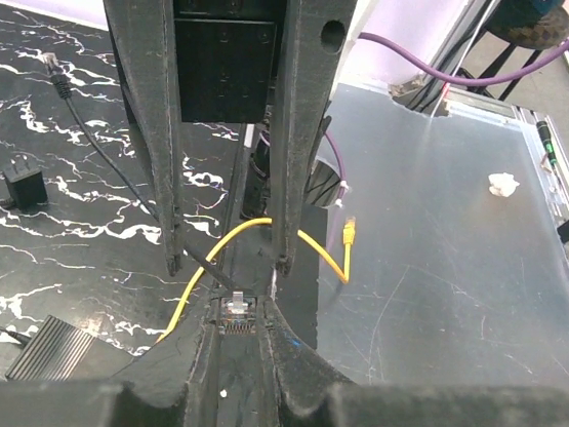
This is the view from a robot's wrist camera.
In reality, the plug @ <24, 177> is 3.5cm wide.
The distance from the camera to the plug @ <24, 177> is 47.0cm.
